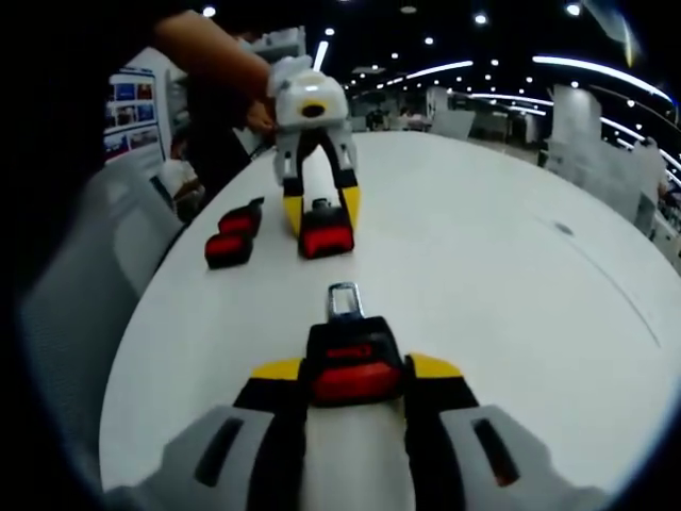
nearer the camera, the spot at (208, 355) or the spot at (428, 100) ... spot at (208, 355)
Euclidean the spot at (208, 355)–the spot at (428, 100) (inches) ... 268.4
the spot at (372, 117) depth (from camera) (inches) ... 193.7
